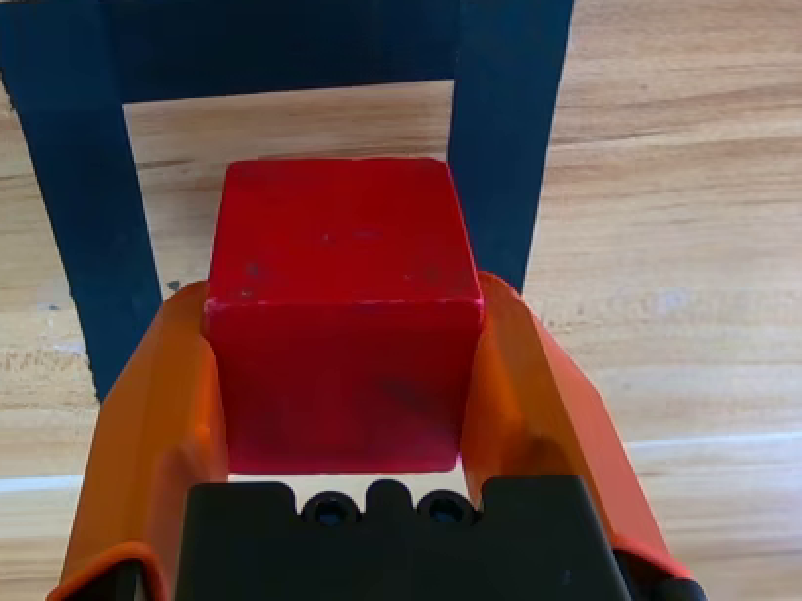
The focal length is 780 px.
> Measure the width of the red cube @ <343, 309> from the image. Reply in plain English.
Close to 0.039 m.
